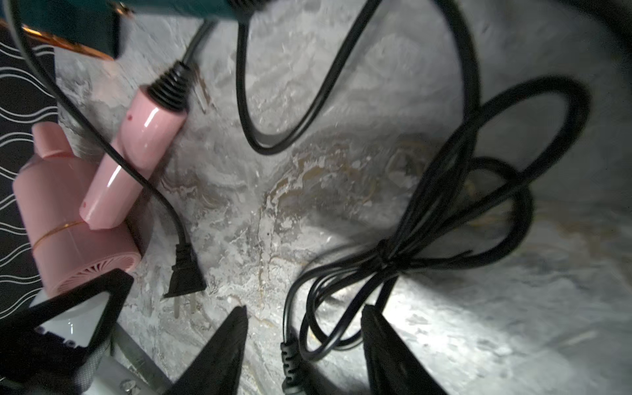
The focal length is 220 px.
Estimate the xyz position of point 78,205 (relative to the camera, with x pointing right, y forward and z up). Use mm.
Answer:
(-206, 200, -10)

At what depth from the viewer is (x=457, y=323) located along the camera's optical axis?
10.4 centimetres

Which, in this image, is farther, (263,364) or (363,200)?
(263,364)

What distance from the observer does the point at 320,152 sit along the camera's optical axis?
126 millimetres

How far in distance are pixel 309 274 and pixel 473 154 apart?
0.331 ft

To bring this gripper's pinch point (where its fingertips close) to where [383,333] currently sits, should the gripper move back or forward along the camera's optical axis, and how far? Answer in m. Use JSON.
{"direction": "back", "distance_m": 0.021}

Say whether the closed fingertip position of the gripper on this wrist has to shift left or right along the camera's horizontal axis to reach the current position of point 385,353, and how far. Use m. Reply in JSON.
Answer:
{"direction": "right", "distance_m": 0.025}

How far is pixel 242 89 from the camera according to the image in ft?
0.48

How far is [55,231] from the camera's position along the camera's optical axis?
187 millimetres

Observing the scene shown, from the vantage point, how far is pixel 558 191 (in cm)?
8.4

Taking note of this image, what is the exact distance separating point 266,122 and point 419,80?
88mm

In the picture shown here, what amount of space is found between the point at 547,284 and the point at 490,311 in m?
0.02

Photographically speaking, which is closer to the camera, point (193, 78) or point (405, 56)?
point (405, 56)

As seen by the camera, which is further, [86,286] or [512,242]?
[86,286]

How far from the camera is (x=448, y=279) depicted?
0.10 m

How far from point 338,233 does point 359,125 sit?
0.185 feet

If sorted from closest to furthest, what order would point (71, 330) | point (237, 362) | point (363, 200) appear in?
point (237, 362)
point (363, 200)
point (71, 330)

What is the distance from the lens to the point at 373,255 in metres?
0.12

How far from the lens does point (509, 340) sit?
9.5 cm

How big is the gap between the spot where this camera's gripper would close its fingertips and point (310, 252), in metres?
0.04

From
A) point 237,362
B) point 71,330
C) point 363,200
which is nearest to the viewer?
point 237,362

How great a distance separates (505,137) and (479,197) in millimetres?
25

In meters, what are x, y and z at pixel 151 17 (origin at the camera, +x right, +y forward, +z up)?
(-0.129, 0.184, 0.137)

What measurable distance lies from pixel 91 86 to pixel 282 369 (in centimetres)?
33.2

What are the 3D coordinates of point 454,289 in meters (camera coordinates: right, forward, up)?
(0.069, 0.103, -0.042)

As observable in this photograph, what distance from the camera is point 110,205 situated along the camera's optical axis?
185 millimetres

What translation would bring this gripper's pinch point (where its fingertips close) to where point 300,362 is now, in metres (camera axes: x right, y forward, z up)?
(-0.004, 0.050, -0.053)
